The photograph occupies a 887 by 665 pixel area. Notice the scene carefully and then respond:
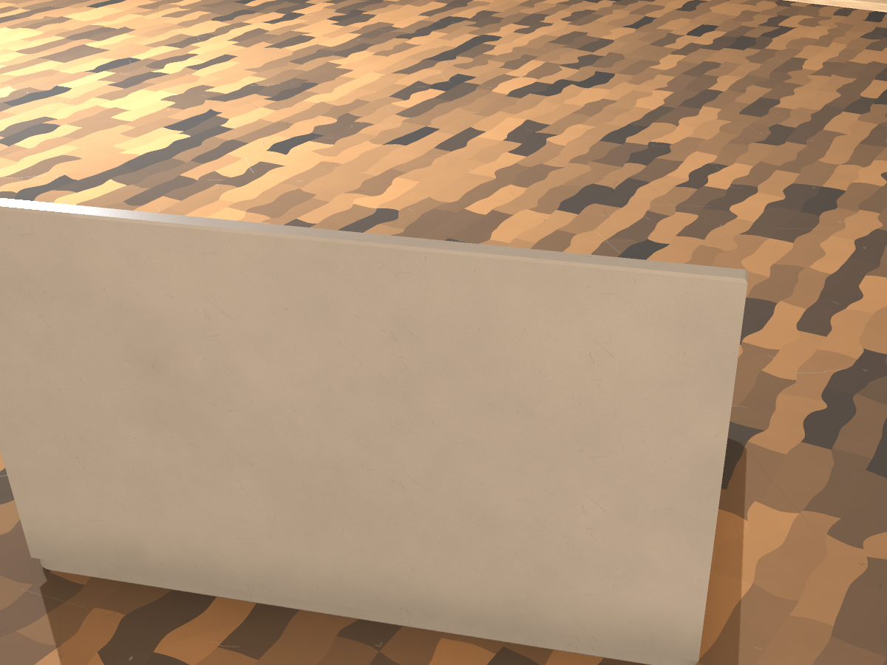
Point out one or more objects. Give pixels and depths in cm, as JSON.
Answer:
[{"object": "laptop", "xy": [371, 423], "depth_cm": 51.1}]

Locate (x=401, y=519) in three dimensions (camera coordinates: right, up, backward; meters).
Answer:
(-0.017, -0.078, -0.537)

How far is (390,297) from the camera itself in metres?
0.474

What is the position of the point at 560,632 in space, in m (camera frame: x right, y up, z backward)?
(0.050, -0.129, -0.554)

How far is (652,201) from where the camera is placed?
106.3 centimetres

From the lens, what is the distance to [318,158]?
115.3 cm

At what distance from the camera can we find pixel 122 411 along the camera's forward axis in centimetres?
53.8

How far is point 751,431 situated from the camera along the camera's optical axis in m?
0.732

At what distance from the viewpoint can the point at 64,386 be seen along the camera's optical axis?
0.537 meters

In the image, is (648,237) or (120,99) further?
(120,99)

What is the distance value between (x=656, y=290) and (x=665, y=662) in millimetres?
188

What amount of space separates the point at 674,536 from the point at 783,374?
31.3 centimetres

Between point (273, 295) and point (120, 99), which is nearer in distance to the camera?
point (273, 295)

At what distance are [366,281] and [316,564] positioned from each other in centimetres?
15.3

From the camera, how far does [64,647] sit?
562 millimetres

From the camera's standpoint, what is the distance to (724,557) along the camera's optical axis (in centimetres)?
62.5

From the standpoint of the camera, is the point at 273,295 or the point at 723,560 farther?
the point at 723,560

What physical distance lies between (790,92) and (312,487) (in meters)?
0.975
